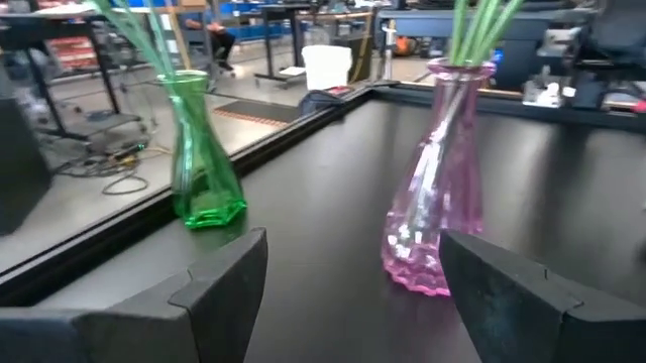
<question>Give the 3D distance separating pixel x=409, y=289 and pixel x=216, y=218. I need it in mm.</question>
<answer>176 mm</answer>
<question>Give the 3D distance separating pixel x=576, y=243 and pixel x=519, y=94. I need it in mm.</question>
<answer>430 mm</answer>
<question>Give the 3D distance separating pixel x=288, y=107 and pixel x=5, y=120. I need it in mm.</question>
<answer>2087 mm</answer>
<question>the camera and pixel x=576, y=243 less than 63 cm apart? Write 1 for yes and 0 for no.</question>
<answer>1</answer>
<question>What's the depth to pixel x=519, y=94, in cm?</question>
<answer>60.3 cm</answer>
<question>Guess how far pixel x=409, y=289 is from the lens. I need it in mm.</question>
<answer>227 mm</answer>
